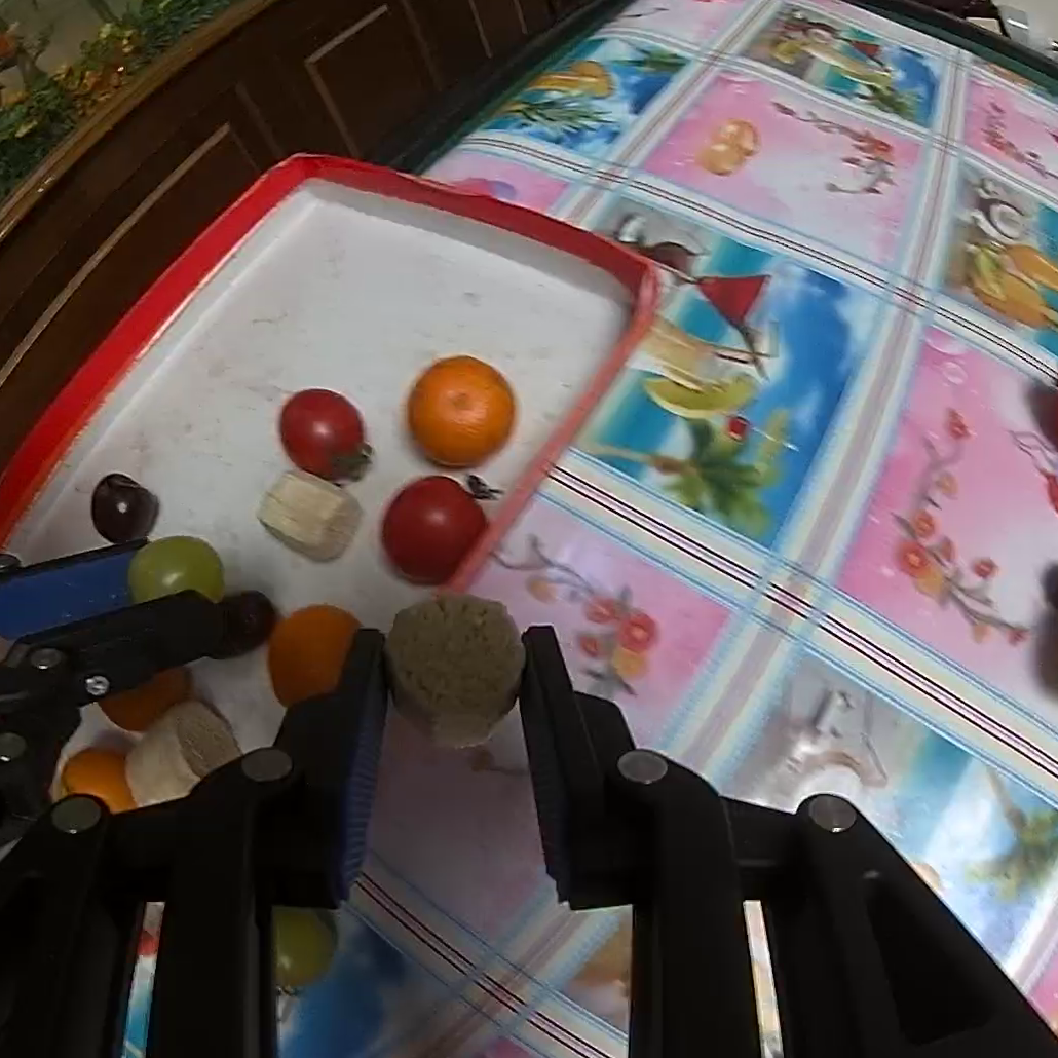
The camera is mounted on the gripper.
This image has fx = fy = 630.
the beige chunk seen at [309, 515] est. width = 3.2 centimetres.
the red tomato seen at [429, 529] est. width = 2.8 centimetres.
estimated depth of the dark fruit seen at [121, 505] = 22.6 centimetres.
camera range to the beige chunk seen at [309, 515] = 20.0 centimetres.
